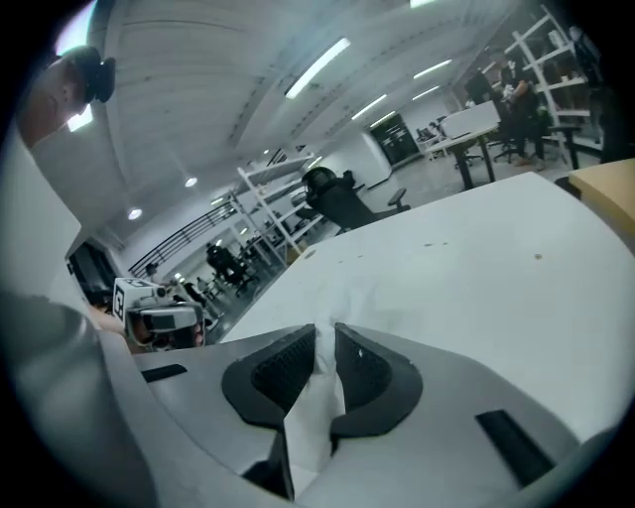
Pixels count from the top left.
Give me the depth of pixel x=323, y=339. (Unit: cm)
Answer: 10.6 centimeters
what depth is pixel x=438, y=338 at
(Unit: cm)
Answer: 11.2 centimeters
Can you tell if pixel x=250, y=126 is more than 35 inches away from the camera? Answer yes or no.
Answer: Yes
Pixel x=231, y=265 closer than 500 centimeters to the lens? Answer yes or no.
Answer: Yes
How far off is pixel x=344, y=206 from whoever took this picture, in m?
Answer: 0.977 meters
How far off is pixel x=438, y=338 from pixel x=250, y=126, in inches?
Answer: 142.4 inches
